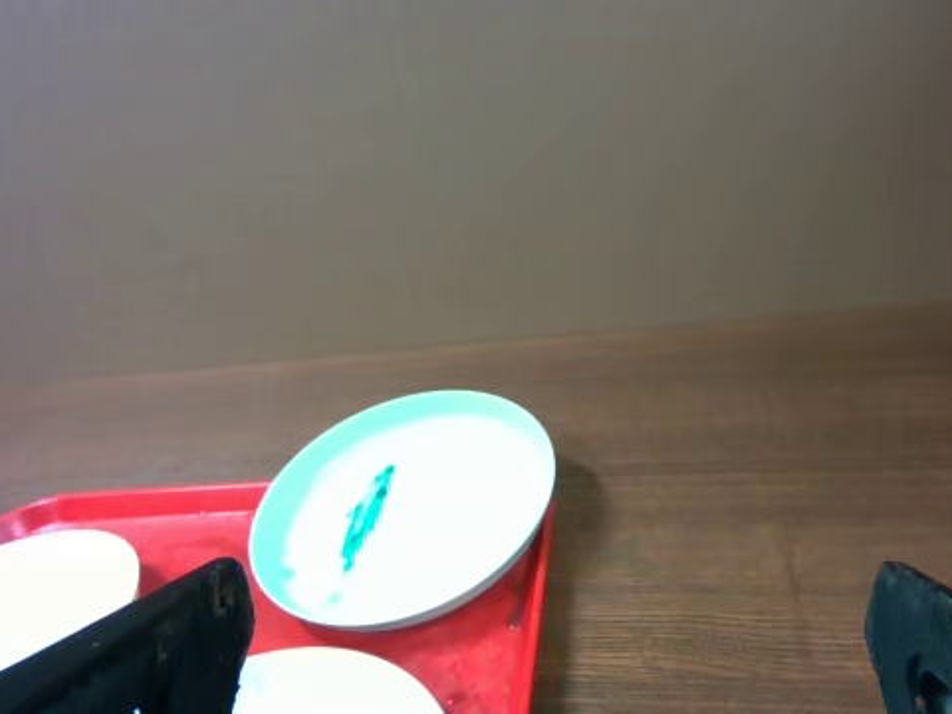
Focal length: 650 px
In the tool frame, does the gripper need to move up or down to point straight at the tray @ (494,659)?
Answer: down
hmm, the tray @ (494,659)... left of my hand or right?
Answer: left
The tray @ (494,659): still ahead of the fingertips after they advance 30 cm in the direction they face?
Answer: nope
